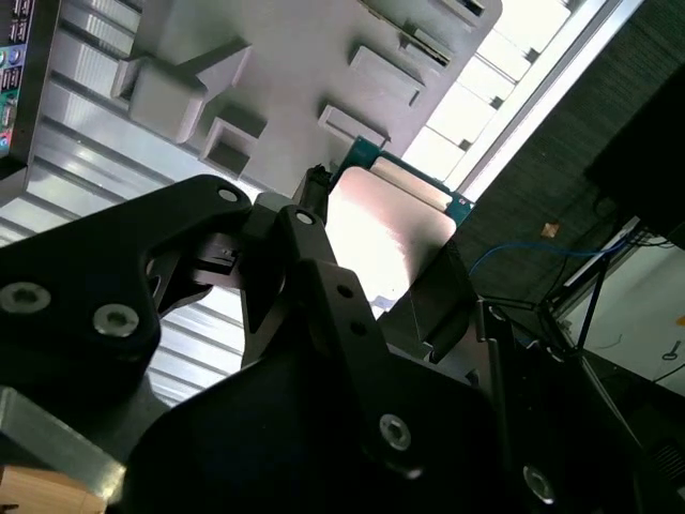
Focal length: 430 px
Input: Which of the slatted aluminium table located at (75,129) and the spot at (161,266) is the camera farther from?
Output: slatted aluminium table located at (75,129)
